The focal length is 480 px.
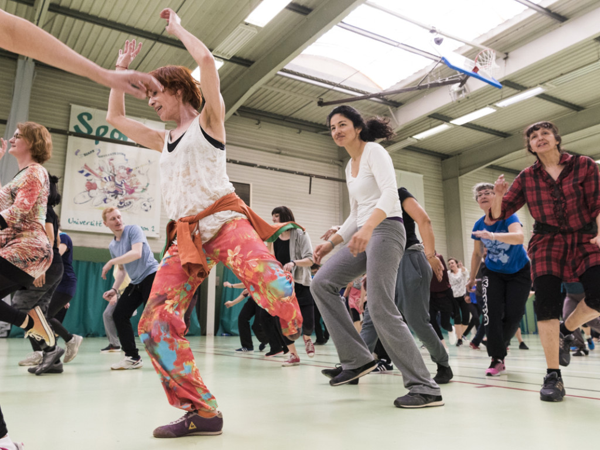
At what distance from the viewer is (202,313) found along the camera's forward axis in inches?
480

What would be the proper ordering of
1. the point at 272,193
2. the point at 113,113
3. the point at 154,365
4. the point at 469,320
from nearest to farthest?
the point at 154,365 → the point at 113,113 → the point at 469,320 → the point at 272,193

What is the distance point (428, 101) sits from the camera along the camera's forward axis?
1304 centimetres

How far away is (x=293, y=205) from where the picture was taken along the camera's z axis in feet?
46.5

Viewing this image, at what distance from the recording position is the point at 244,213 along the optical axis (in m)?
1.93

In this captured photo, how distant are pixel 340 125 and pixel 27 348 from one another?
6282 millimetres

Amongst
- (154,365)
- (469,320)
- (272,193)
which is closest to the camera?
(154,365)

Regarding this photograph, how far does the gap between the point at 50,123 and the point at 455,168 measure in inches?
496

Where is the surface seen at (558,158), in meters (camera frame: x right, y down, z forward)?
(1.58, -0.41, 2.92)

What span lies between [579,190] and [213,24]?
874 centimetres

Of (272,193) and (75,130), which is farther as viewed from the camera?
(272,193)

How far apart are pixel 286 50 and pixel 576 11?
6.17 m

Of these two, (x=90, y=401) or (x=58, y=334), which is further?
(x=58, y=334)

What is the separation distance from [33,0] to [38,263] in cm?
871

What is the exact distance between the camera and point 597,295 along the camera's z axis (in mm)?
2572

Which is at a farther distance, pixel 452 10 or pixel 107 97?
pixel 107 97

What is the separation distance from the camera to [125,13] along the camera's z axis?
31.4ft

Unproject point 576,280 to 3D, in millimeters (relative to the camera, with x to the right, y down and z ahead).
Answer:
(1595, 322, 2752)

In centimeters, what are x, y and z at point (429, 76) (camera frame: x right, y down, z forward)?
(327, -374, 1203)

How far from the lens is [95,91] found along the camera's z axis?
1165 centimetres

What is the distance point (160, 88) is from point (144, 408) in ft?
6.16

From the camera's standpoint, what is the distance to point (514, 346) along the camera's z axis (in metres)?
8.34

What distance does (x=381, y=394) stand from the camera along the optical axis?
2.86 metres
